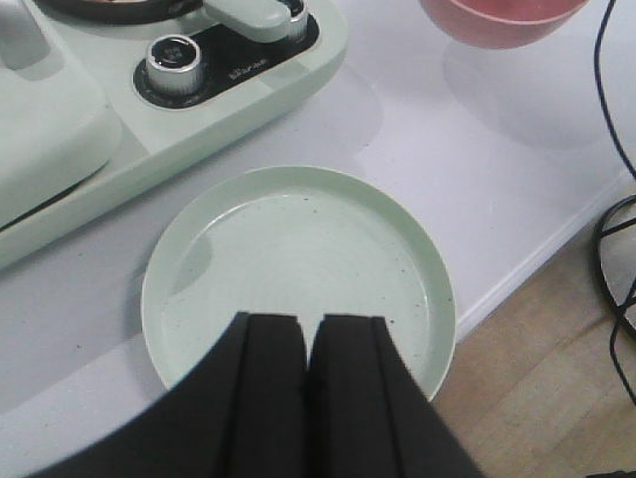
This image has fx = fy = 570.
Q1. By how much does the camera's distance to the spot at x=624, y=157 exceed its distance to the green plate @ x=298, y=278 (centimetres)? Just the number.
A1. 9.5

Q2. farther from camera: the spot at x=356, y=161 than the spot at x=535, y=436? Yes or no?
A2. no

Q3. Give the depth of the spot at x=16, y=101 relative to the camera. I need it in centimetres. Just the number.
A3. 27.6

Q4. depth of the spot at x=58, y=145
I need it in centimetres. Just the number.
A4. 27.5

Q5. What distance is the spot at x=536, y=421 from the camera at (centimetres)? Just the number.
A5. 120.3

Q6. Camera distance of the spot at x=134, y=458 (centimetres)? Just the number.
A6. 7.0

